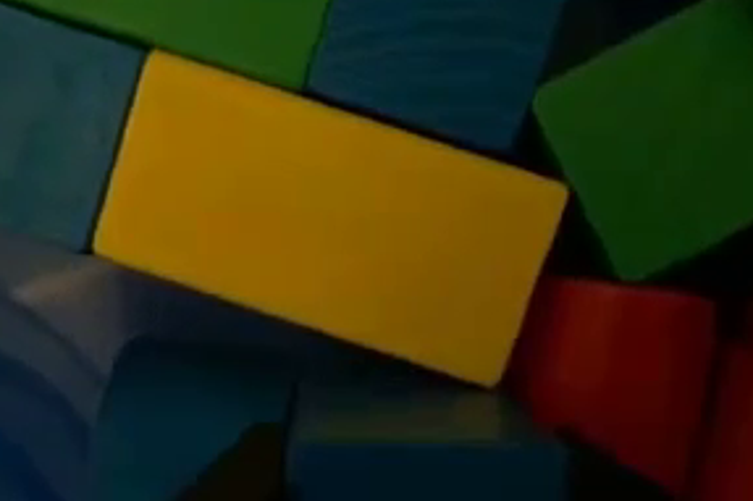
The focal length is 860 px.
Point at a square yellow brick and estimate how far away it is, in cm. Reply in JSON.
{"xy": [289, 205], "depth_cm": 11.3}
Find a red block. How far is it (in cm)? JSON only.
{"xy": [612, 363], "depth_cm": 11.0}
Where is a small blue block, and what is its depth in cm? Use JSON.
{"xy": [35, 80], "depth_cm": 11.3}
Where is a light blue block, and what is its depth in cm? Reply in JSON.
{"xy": [423, 473], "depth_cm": 8.5}
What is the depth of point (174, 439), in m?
0.121
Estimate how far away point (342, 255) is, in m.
0.113
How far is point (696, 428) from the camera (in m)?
0.115
